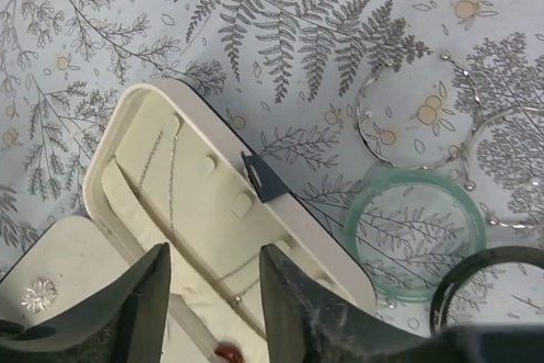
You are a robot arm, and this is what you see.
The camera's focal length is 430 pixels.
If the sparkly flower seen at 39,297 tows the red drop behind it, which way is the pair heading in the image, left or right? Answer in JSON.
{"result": "left"}
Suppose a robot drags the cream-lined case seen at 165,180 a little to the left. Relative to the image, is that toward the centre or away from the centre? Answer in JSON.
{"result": "away from the centre"}
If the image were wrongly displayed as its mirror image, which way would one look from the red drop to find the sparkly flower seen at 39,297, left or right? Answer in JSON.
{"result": "right"}
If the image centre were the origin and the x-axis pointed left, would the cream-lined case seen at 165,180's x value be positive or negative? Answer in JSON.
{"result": "positive"}
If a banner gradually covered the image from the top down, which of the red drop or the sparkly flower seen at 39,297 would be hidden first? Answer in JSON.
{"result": "the sparkly flower"}
